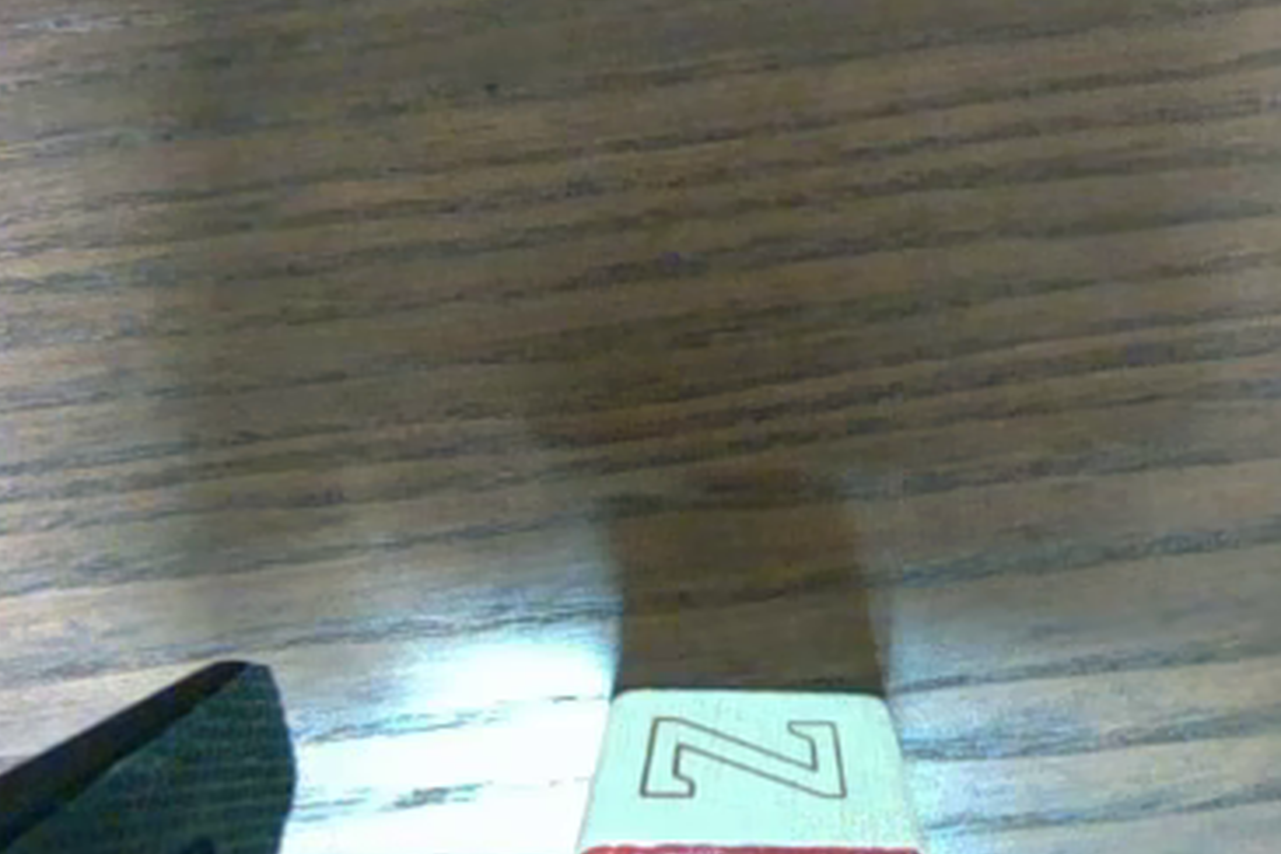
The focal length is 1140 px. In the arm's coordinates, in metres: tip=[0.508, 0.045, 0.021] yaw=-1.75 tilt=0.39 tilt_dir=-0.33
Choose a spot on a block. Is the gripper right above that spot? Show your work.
Block: at (747, 831)
Spot straight below the gripper: (773, 610)
Gap right in the picture ≈ -0.003 m
Gap up in the picture ≈ -0.009 m
Picture right, in the arm's axes = (cos(yaw), sin(yaw)) = (cos(-1.75), sin(-1.75)) = (-0.178, -0.984)
Picture up, in the arm's axes = (-sin(yaw), cos(yaw)) = (0.984, -0.178)
Move = gap right × picture right + gap up × picture up = -0.003 × (-0.178, -0.984) + (-0.009) × (0.984, -0.178) = (-0.008, 0.005) m
Target = tip + move = (0.508, 0.045) + (-0.008, 0.005) = (0.500, 0.050) m
Length of the move = √((-0.008)² + 0.005²) = 0.009 m
Lined up (within 0.02 m)? 0.009 < 0.02, so yes
